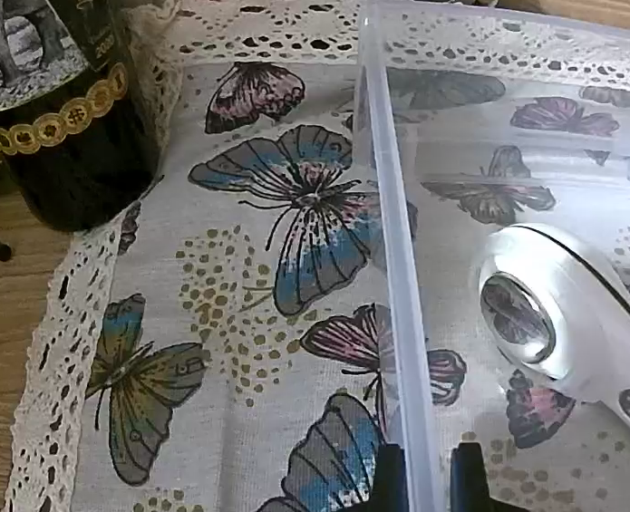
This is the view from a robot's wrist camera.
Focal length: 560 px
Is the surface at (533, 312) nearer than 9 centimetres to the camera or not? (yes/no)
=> no
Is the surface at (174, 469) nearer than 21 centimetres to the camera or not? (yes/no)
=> yes
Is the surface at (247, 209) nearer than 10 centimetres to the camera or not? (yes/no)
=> no
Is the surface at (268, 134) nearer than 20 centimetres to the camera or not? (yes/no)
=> no
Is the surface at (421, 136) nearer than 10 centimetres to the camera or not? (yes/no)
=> no
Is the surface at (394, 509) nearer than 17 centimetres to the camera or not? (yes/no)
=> yes
